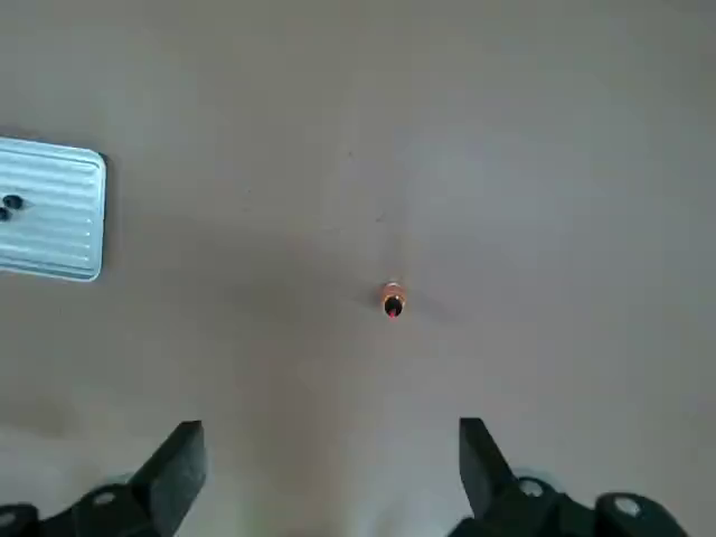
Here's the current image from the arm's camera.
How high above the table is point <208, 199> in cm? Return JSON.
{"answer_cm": 0.0}
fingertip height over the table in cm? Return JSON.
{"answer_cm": 48.3}
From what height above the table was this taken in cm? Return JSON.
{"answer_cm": 62.9}
